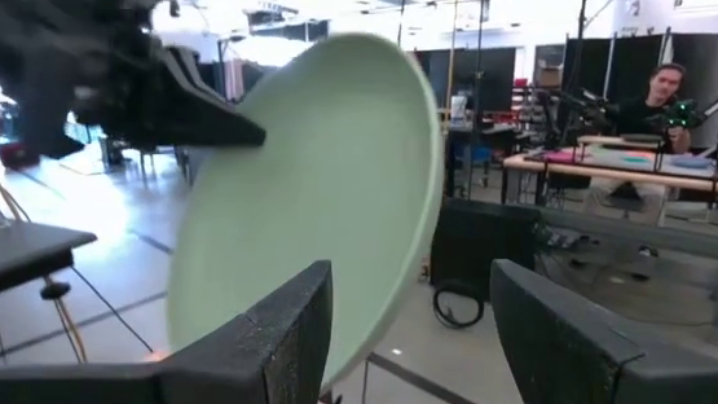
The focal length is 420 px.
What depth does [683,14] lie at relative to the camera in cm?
344.3

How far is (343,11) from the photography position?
486.2 centimetres

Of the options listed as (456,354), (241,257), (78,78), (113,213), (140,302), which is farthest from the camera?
(113,213)

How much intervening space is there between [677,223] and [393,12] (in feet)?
11.930

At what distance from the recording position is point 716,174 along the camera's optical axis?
200.5cm

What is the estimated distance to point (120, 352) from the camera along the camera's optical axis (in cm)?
218.5

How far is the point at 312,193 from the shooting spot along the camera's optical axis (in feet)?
0.785

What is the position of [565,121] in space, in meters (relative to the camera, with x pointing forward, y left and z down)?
(2.733, -1.378, -0.538)

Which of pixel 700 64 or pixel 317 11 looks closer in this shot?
pixel 700 64

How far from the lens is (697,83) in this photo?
3319mm

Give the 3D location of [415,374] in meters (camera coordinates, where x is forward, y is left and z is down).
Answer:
(1.919, -0.264, 0.795)

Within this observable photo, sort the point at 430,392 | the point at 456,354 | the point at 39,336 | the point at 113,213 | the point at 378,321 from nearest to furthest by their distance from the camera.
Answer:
the point at 378,321 < the point at 430,392 < the point at 456,354 < the point at 39,336 < the point at 113,213

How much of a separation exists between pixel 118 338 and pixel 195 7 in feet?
12.759

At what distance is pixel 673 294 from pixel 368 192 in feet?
10.022

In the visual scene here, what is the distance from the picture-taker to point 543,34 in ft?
13.982

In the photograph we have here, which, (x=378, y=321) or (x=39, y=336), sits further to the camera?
(x=39, y=336)

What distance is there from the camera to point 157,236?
3.731 meters

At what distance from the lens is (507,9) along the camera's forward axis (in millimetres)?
4364

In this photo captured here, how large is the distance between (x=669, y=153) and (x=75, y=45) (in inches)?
114.71

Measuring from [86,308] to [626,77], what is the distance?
4.389 metres

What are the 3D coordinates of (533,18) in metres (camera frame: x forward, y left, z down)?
(4.259, -1.807, -1.891)

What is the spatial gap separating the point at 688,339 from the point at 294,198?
2.628m

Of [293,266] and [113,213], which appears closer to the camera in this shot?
[293,266]
